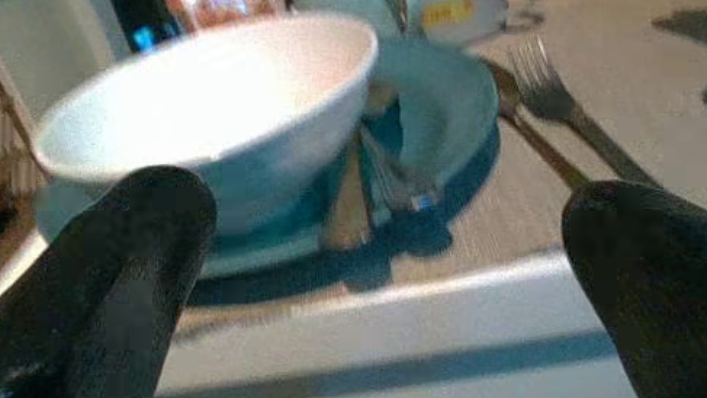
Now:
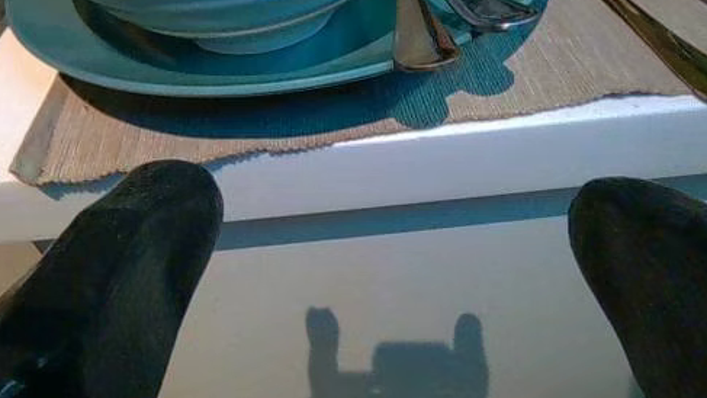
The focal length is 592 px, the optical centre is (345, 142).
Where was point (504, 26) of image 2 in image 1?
[415, 205]
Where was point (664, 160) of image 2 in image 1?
hidden
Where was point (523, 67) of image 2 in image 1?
[462, 229]
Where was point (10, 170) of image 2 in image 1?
hidden
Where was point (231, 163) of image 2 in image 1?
[207, 330]
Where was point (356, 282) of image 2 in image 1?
out of view
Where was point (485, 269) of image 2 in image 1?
out of view
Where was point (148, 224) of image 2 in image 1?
on the gripper
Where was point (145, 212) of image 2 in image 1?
on the gripper
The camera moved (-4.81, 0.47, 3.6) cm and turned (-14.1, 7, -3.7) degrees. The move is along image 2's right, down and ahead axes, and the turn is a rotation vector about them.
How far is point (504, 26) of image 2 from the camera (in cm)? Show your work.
In image 1: (415, 205)
Lens distortion: small
Without the rotation = (415, 205) rotated by (14.1, -7, 3.7) degrees = (343, 61)
Shift in x = 343 − 504 = -161 px
Pixels from centre = 343 − 345 = -2 px
Depth = (focal length × move right − pixels from centre × move ahead) ÷ shift = (592 × (-4.81) − (-2) × 3.6) ÷ (-161) = (-2847.52 − (-7.2)) ÷ (-161) = -2840.32 ÷ (-161) = 17.6 cm
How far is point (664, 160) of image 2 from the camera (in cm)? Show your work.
In image 1: hidden, so can't triangulate
Estimated depth ≈ 21.4 cm
